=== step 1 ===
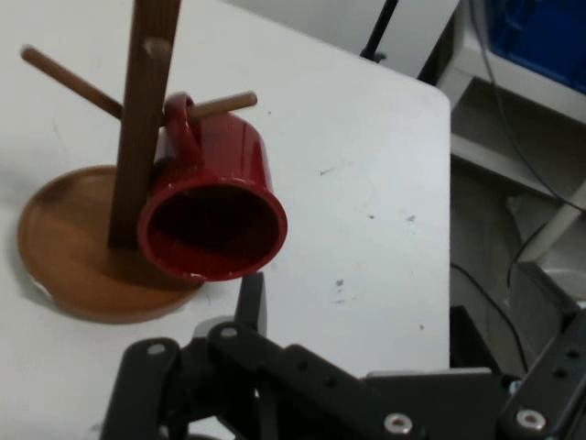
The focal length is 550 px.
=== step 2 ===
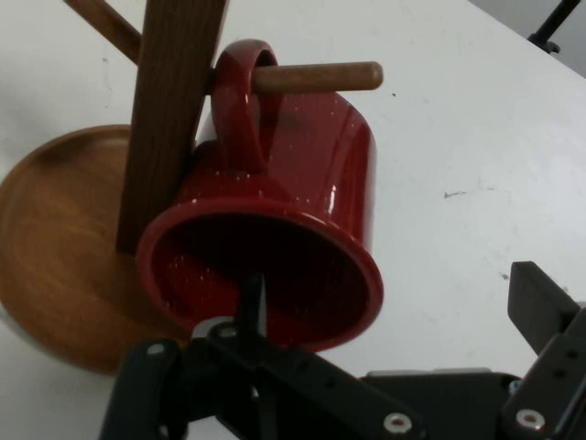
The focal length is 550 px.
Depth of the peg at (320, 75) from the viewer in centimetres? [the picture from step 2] 19
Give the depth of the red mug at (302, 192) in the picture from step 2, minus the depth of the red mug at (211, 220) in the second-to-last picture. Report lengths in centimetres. -24
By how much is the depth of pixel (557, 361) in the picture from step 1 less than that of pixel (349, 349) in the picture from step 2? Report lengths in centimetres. 21
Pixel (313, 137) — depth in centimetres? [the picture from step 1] 63
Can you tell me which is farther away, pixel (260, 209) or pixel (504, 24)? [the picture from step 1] pixel (504, 24)
